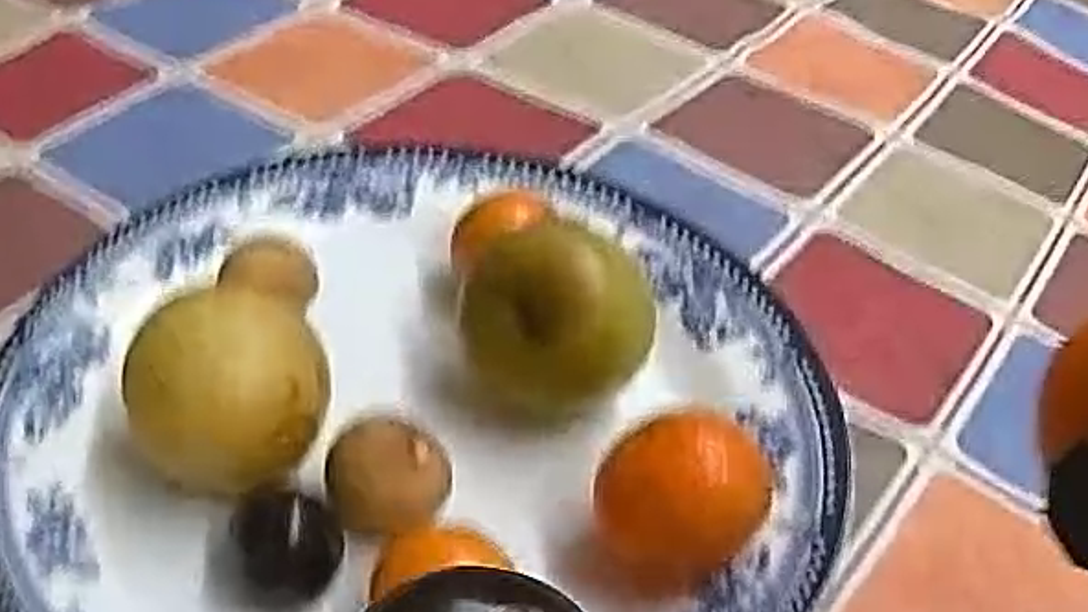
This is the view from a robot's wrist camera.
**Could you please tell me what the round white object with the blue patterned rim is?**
A plate

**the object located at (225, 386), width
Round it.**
5 centimetres

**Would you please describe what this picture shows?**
A blue-and-white plate holding round fruit-like items in green, yellow, orange, brown and dark colours sits on a surface with a multicoloured diamond pattern.

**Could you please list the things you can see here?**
Plate, assorted round fruits, patterned tabletop

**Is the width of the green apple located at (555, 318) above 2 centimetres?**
yes

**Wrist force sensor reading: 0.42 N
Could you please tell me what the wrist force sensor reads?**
0.42 N

